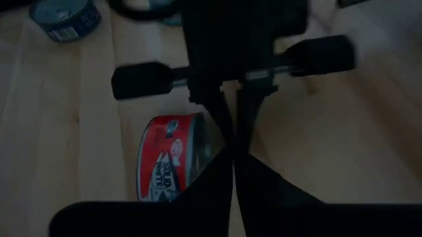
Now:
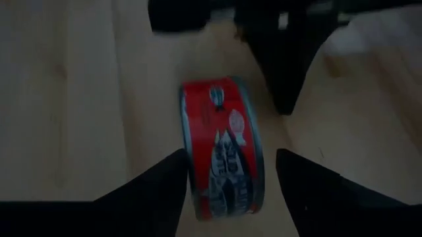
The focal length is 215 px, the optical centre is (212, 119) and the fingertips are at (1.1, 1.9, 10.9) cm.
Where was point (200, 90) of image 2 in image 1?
[161, 122]
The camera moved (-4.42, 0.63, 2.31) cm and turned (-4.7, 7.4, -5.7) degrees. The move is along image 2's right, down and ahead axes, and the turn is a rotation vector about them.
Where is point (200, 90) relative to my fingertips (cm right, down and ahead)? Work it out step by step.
In image 1: (161, 122)
Lens distortion: small
Without the rotation = (161, 122) rotated by (4.7, -7.4, 5.7) degrees = (131, 97)
Parallax in x = 131 - 200 = -69 px
Pixels from centre = 131 - 212 = -81 px
Depth = (focal length * move right - pixels from centre * move ahead) / parallax = (215 * (-4.42) - (-81) * 2.31) / (-69) = (-950.3 - (-187.11)) / (-69) = -763.19 / (-69) = 11.1 cm
Right of the camera = (x - centre x) * depth / focal length = (200 - 212) * 11.1 / 215 = -0.6 cm
Down from the camera = (y - centre y) * depth / focal length = (90 - 119) * 11.1 / 215 = -1.5 cm
From the fingertips = (right, down, depth) - fingertips = (-0.6, -1.5, 11.1) - (1.1, 1.9, 10.9) = (-1.7, -3.4, 0.2) cm
Is that point where the fingertips would close? no
